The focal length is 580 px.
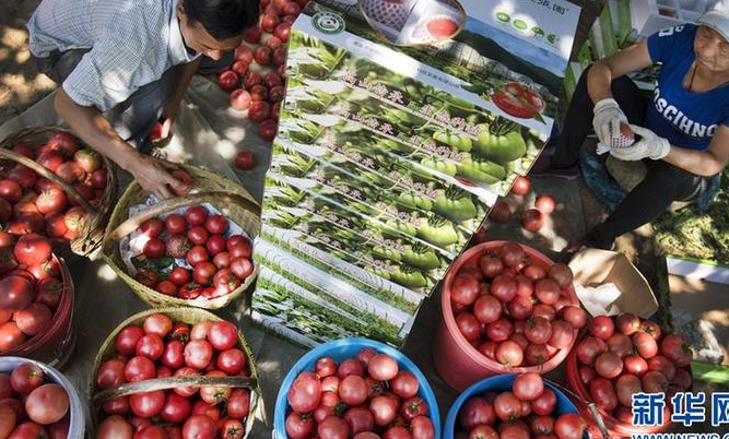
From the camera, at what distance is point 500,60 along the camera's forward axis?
202cm

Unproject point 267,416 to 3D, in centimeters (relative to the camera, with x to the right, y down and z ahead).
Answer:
(-51, 104, 306)

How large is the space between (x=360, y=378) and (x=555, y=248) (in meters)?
1.97

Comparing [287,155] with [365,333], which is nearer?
[287,155]

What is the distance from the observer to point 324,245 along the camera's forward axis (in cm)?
256

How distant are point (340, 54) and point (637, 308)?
2423 millimetres

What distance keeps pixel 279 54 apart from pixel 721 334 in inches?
140

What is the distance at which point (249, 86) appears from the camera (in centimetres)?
411

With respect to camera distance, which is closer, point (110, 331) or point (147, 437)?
point (147, 437)

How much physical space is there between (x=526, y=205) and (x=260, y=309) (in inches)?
79.3

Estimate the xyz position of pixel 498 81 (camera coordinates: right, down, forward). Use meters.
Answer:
(0.45, -0.47, 1.96)

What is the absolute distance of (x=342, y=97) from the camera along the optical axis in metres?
2.00

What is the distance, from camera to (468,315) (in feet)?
9.44

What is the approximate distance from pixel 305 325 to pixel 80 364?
1204 mm

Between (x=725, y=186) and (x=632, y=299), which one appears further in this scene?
(x=725, y=186)

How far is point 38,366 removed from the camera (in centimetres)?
231

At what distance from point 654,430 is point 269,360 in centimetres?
199

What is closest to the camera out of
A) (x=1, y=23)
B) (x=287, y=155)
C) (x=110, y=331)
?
(x=287, y=155)

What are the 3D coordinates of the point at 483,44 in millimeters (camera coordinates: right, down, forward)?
(420, -618, 2044)

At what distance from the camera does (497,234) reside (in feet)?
12.8

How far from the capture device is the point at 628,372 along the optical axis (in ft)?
9.30

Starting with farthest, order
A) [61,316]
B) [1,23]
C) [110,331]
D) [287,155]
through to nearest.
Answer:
[1,23] > [110,331] > [61,316] > [287,155]

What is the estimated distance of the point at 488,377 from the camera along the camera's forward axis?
2846 millimetres
